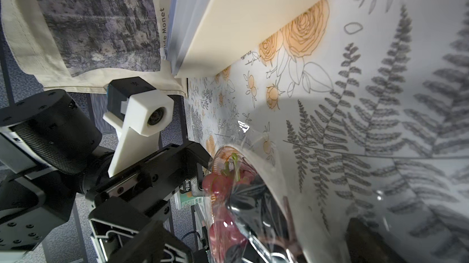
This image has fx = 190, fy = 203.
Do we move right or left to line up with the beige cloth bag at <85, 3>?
left
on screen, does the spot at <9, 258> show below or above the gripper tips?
below
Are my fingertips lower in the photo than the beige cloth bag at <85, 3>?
yes
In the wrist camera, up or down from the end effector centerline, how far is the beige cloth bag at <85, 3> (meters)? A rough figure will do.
up by 0.11 m
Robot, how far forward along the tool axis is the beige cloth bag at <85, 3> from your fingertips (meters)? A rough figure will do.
approximately 0.32 m
